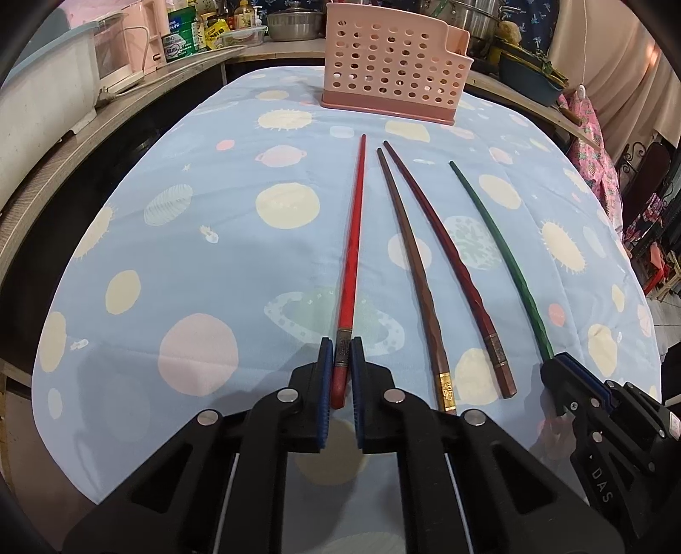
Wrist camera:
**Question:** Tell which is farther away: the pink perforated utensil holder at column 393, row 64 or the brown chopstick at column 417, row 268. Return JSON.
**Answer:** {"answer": "pink perforated utensil holder"}

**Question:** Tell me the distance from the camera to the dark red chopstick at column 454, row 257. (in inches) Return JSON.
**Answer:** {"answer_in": 6.4}

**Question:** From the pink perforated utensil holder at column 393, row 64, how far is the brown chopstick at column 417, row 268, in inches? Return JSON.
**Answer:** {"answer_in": 10.0}

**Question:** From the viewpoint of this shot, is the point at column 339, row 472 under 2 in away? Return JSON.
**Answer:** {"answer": false}

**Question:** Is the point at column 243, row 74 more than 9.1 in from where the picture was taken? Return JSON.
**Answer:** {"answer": true}

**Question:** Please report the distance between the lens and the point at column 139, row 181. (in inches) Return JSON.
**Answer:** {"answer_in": 7.5}

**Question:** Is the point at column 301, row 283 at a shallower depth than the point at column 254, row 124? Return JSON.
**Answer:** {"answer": true}

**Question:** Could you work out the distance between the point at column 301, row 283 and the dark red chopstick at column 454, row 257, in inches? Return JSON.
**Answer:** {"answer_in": 3.9}

